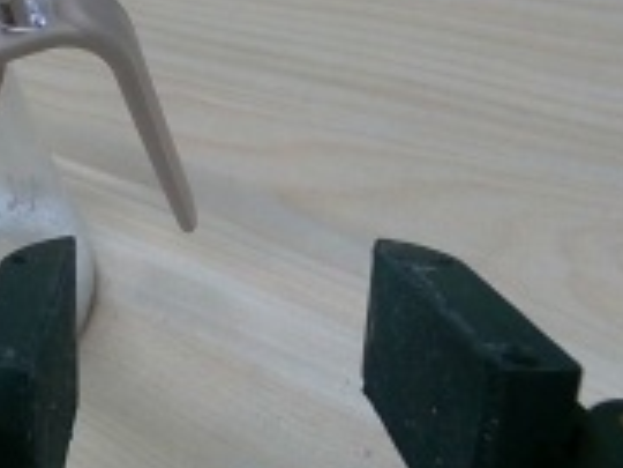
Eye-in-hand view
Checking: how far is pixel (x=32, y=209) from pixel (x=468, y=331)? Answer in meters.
The Euclidean distance from pixel (x=32, y=209) to pixel (x=468, y=331) measures 0.112 meters.
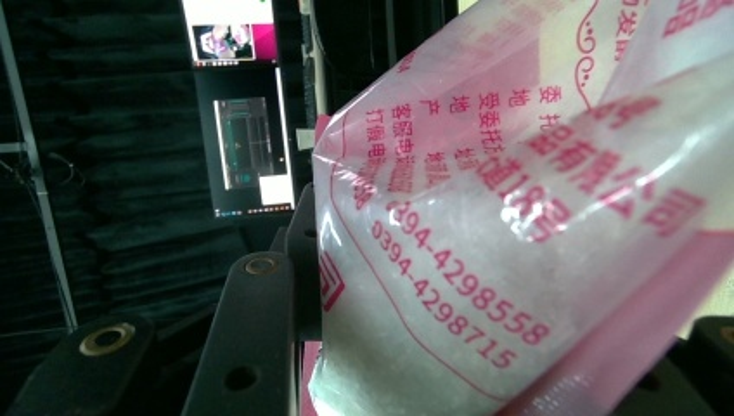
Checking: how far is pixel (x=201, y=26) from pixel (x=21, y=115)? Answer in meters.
The Euclidean distance from pixel (x=201, y=26) to pixel (x=21, y=115) measures 1.284 meters.
